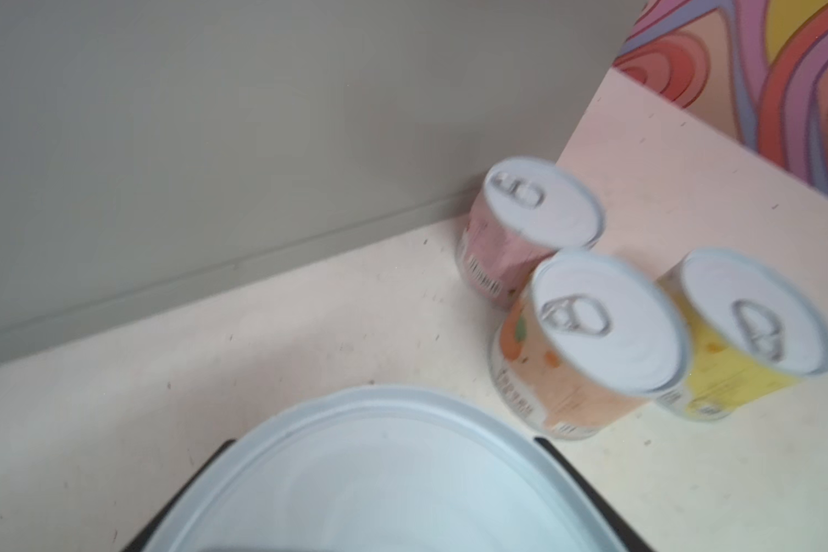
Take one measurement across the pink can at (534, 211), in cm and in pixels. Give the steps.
Physical size ≈ 9.3 cm
Edges: (459, 267), (577, 180)
Size in the image = √((577 − 459)² + (267 − 180)²) = 147 px
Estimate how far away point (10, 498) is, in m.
0.15
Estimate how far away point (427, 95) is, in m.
0.20
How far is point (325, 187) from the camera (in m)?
0.21
